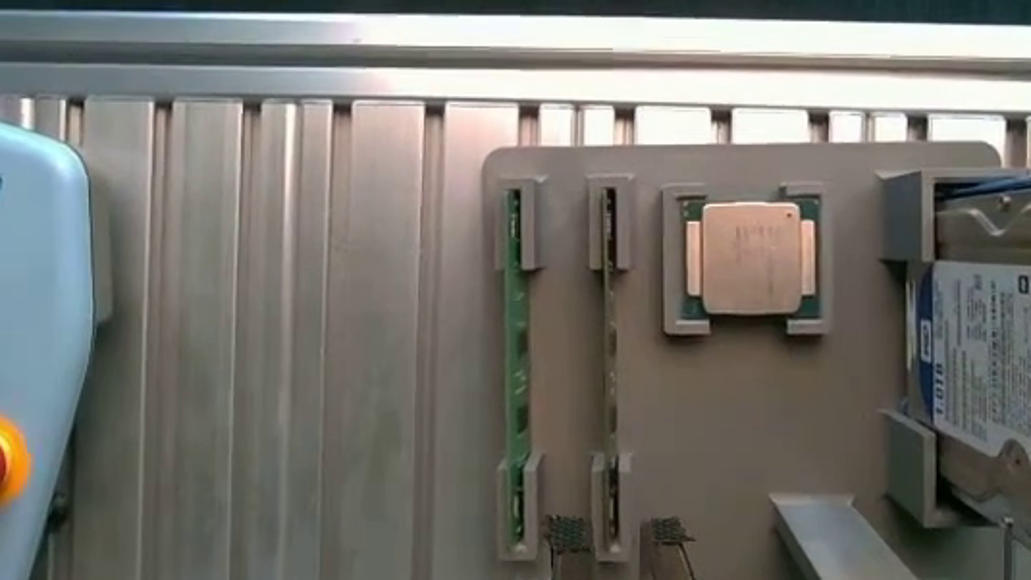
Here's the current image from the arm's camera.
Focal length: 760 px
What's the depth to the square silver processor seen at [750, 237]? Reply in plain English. Approximately 29.2 cm.
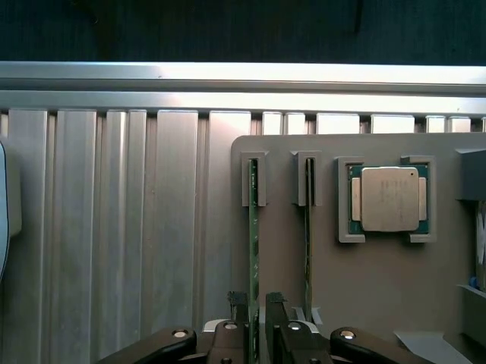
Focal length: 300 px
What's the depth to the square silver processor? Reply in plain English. Approximately 19.7 cm.
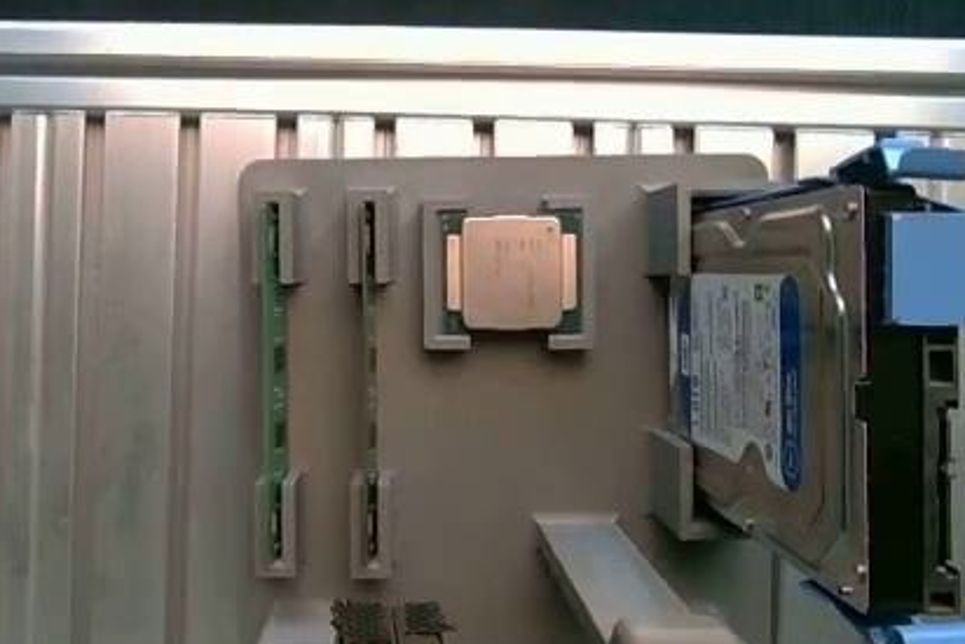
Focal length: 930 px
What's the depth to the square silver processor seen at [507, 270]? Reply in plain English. Approximately 35.1 cm.
